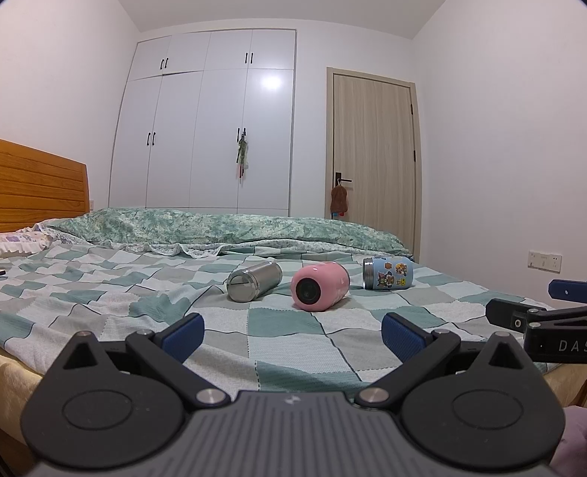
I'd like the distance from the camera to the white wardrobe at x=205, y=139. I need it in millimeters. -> Approx. 2245 millimeters.
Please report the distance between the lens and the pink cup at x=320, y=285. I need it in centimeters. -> Approx. 45.0 centimeters.
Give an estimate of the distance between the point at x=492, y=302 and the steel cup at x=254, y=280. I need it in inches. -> Approx. 16.3 inches.
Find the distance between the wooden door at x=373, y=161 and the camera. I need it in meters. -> Approx. 2.370 meters.
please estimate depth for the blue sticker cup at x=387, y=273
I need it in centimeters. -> Approx. 60.6 centimeters.
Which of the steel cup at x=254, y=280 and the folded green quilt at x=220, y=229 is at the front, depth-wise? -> The steel cup.
